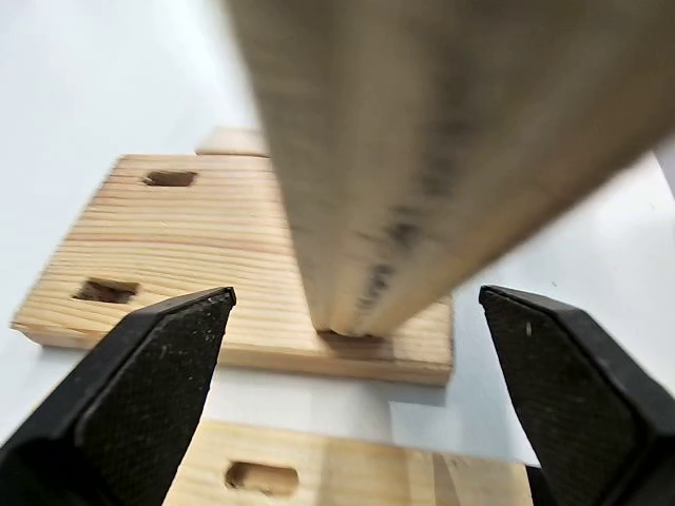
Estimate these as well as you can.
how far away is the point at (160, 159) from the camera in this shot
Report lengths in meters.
That's 0.223 meters.
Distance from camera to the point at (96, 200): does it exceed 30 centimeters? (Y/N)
N
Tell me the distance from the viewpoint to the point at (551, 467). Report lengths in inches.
2.6 inches.
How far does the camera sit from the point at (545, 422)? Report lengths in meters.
Roughly 0.068 meters.
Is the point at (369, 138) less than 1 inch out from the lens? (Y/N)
N
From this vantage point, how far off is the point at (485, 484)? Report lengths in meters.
I'd say 0.121 meters.
